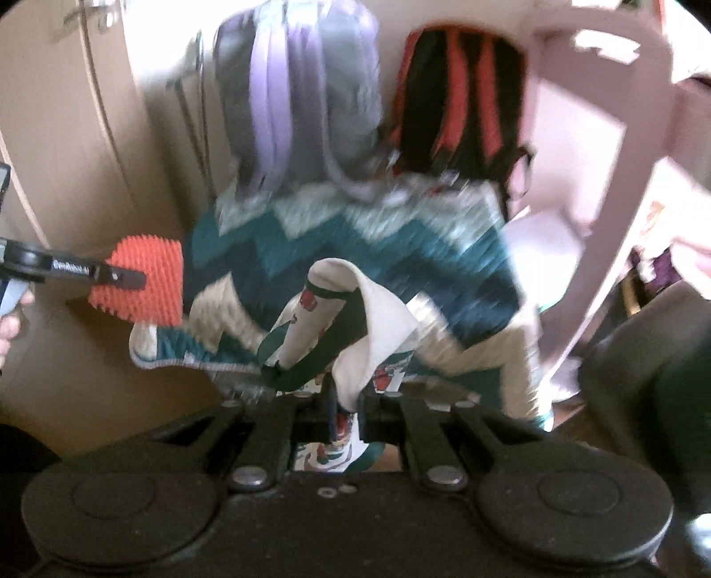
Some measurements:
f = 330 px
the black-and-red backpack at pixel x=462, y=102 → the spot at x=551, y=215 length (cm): 40.4
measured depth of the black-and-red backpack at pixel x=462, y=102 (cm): 55.2
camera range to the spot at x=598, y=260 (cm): 33.3
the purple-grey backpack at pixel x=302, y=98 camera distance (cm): 48.8
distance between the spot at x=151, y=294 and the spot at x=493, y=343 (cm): 42.9
